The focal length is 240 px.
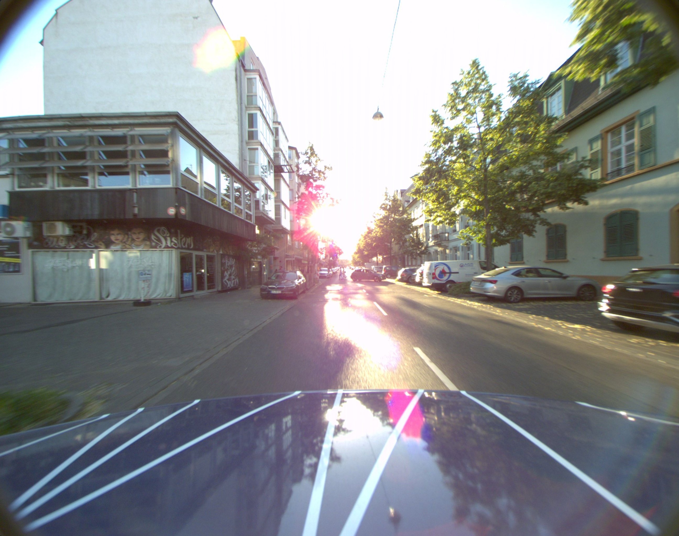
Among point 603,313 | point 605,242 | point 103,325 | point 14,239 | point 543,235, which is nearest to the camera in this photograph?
point 603,313

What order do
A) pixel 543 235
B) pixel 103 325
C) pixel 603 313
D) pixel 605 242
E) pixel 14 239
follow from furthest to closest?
pixel 543 235 → pixel 605 242 → pixel 14 239 → pixel 103 325 → pixel 603 313

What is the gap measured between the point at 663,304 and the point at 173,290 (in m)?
14.8

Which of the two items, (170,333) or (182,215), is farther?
(182,215)

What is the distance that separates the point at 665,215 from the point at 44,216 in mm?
23668

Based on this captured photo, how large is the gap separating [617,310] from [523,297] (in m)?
4.55

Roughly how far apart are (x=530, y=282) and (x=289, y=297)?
1026 centimetres

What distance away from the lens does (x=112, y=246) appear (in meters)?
10.1

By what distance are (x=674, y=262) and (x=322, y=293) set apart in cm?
1552

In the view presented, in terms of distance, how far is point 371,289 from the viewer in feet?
58.5

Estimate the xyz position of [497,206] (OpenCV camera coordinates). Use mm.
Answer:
(7938, -3254, 12099)

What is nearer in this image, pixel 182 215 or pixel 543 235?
pixel 182 215

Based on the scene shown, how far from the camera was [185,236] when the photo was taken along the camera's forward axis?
1123 centimetres

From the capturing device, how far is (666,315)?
4362mm

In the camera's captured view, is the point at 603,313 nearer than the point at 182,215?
Yes

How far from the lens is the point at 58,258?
983cm

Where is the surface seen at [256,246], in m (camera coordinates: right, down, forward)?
(-6.34, -1.82, 17.92)

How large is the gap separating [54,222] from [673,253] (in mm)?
23362

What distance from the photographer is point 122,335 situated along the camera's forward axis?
602 cm

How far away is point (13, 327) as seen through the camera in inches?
256

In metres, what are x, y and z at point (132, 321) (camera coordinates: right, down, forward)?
(-6.58, 1.60, 7.53)

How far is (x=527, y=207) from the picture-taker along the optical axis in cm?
1057

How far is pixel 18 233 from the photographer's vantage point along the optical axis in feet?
29.0
